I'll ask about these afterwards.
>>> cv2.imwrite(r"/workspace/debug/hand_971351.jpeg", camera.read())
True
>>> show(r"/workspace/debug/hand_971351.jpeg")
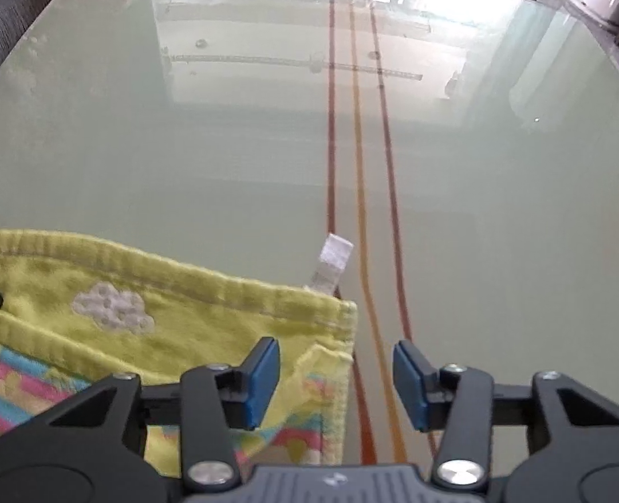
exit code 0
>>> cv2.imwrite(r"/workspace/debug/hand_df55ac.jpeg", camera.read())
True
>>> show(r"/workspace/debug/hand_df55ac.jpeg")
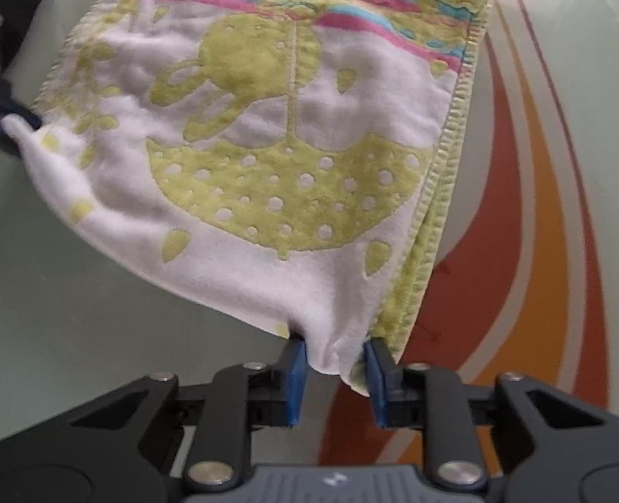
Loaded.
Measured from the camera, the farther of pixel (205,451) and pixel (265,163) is pixel (265,163).
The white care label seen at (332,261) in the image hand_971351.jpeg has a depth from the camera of 247 mm.
